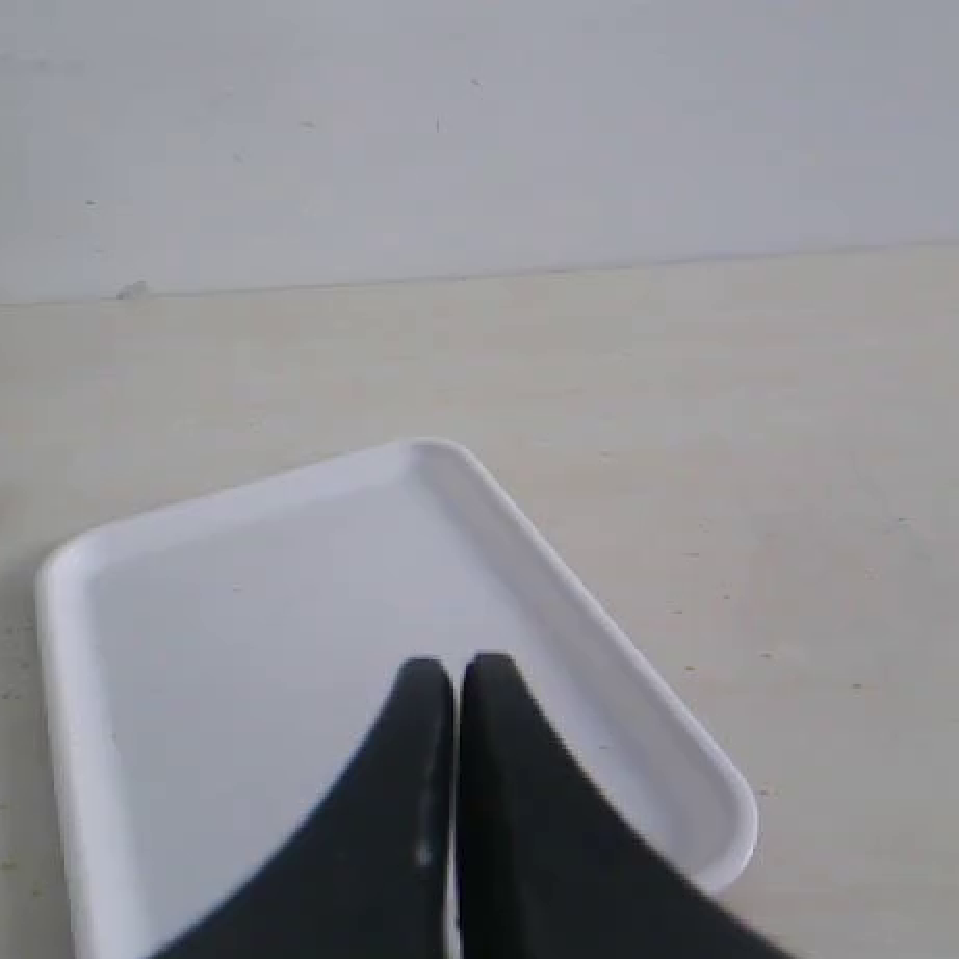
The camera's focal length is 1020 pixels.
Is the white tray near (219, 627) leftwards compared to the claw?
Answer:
yes
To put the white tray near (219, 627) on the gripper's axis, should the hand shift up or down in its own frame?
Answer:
down
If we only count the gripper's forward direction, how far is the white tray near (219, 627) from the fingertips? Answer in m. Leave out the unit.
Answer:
0.262
